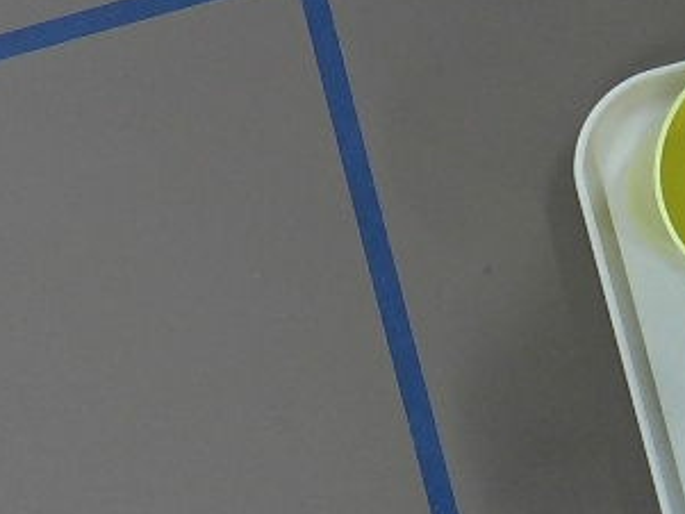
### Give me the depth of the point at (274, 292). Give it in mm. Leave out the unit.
405

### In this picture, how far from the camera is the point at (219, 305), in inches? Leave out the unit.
16.0

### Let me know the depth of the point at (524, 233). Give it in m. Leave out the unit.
0.403

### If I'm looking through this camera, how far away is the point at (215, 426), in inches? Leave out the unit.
15.9

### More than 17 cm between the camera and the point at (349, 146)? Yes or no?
yes

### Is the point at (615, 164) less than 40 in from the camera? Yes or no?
yes

